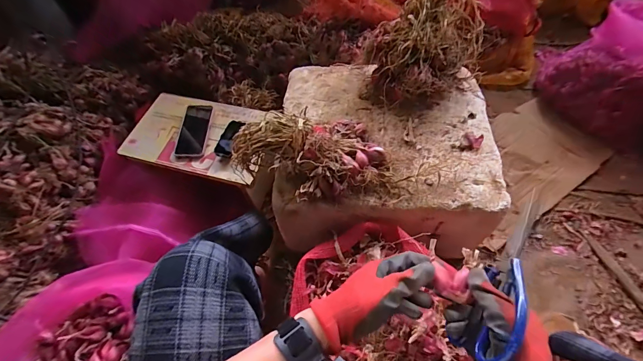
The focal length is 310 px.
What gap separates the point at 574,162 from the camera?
3.070 ft

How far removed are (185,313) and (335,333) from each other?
0.155 meters

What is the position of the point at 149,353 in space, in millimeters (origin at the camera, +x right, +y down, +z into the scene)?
(-170, 171, 305)

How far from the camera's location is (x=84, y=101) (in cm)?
90.6

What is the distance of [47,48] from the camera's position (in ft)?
2.967

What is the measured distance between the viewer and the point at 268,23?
1056 millimetres

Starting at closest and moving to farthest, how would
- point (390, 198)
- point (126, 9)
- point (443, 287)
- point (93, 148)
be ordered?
point (443, 287) < point (390, 198) < point (93, 148) < point (126, 9)

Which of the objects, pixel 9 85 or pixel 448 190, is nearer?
pixel 448 190

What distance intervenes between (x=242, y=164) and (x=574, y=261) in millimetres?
869

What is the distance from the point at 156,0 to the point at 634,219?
5.830 ft

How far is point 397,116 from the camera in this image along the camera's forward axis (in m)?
0.665

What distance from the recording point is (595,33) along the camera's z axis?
97.0 centimetres

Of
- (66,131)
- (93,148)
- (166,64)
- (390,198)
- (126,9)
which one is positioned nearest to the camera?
(390,198)

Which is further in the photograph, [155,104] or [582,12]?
[582,12]

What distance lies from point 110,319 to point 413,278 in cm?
56.6

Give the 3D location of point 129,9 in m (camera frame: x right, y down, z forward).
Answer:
(-0.735, -0.656, 1.181)

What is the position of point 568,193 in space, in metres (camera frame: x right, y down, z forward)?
(0.709, 0.037, 0.883)

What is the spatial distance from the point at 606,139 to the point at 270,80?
1.064 m

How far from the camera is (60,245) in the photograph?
0.739 meters

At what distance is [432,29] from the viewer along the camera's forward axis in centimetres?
61.3

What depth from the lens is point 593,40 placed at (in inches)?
38.23

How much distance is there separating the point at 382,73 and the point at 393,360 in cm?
53.9

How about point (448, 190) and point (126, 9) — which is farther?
point (126, 9)
